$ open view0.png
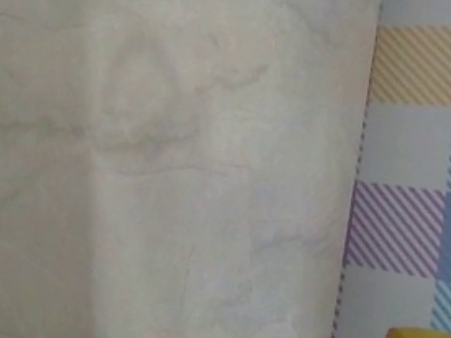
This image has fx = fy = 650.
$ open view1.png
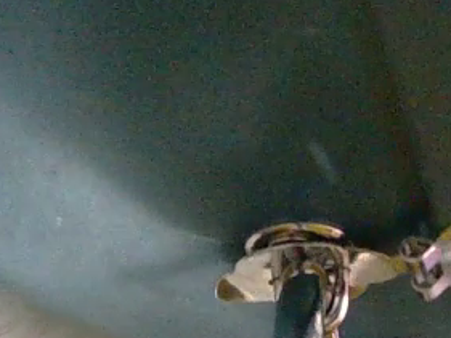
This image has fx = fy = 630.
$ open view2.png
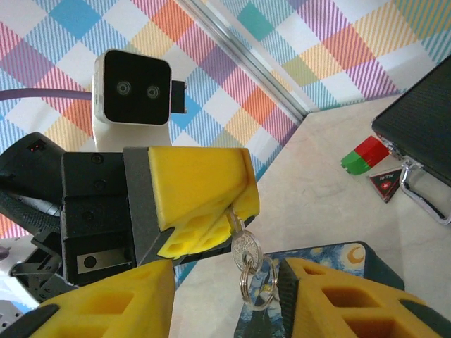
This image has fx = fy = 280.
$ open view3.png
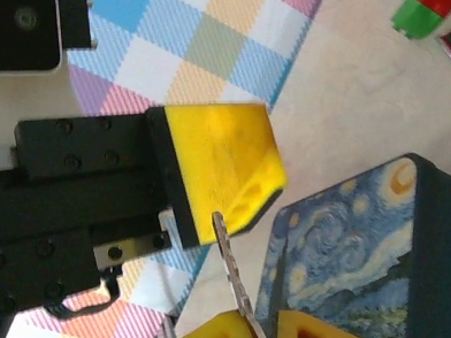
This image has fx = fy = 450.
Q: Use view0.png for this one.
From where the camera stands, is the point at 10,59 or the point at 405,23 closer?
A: the point at 10,59
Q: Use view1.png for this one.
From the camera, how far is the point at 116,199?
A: Around 7.9 centimetres.
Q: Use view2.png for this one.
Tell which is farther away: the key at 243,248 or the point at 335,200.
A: That's the point at 335,200.
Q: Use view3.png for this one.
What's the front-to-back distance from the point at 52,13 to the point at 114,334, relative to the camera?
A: My estimate is 64.7 centimetres.
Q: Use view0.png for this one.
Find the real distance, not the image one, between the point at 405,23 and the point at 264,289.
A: It comes to 38.6 centimetres.
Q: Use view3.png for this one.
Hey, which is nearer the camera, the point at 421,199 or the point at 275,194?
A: The point at 275,194.
